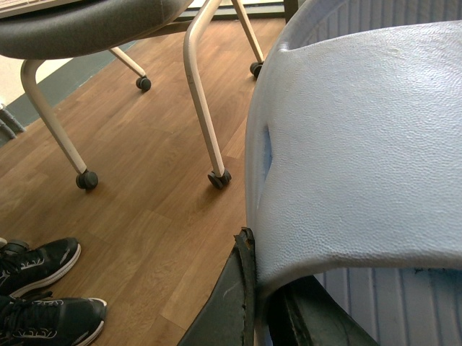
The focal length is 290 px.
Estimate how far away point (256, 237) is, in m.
0.07
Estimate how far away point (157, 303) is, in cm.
57.7
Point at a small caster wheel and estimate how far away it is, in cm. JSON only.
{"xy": [85, 180], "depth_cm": 81.6}
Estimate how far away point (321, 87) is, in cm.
7.9
